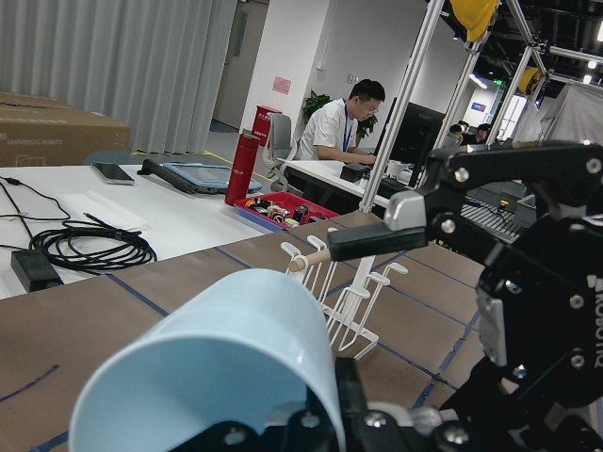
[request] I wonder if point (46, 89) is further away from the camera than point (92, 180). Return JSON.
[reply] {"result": true}
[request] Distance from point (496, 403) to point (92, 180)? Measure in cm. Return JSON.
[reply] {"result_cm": 126.3}
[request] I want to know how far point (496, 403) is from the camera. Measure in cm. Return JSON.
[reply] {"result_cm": 18.6}
